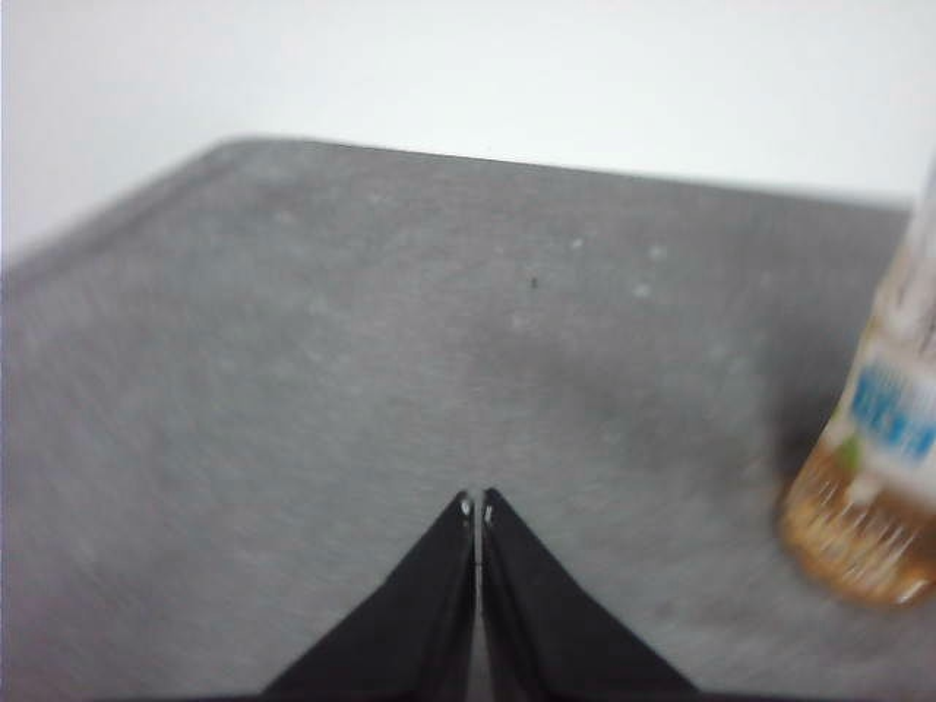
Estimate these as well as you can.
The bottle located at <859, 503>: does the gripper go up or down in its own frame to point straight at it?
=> down
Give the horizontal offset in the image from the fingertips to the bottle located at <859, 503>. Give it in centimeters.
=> right by 14 centimeters
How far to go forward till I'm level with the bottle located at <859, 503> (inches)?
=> 4 inches
